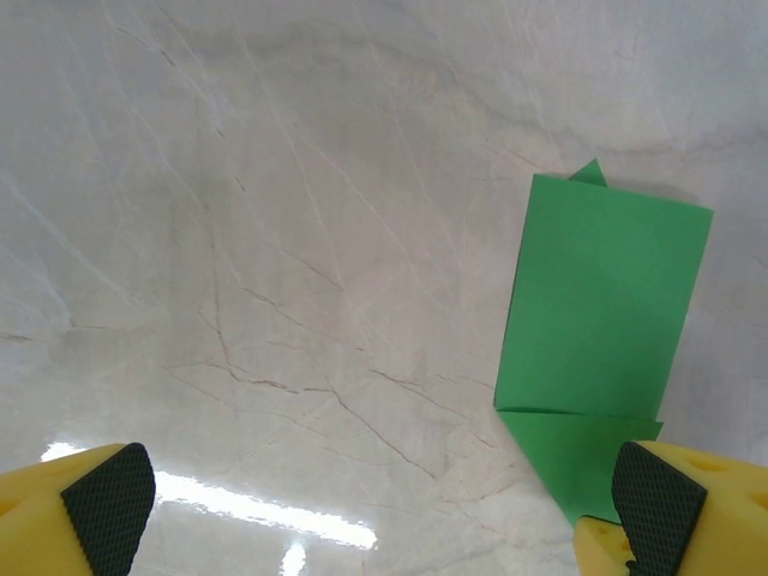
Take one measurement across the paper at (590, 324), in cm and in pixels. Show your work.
Actual size ≈ 13.9 cm
Edge pixels: (550, 491), (624, 190)
Size in the image = sqrt((624 - 550)^2 + (491 - 190)^2) = 310 px
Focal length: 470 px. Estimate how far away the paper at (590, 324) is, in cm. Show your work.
Depth = focal length * actual size / size in the image = 470 * 13.9 / 310 = 21.1 cm
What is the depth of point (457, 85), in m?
0.167
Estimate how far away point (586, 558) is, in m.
0.189
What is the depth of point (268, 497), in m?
0.163
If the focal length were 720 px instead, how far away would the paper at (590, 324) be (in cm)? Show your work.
Depth = focal length * actual size / size in the image = 720 * 13.9 / 310 = 32.3 cm
